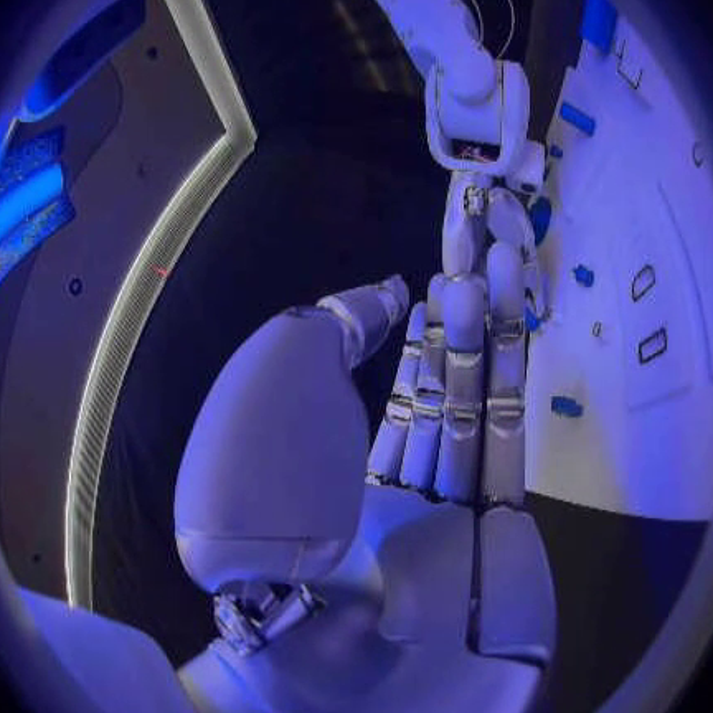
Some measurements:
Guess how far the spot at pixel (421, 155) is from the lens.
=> about 941 mm
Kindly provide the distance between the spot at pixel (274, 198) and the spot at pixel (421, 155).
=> about 765 mm
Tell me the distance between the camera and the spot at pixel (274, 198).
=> about 997 mm
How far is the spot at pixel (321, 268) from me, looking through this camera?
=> about 860 mm
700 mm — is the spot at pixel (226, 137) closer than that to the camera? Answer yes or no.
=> no
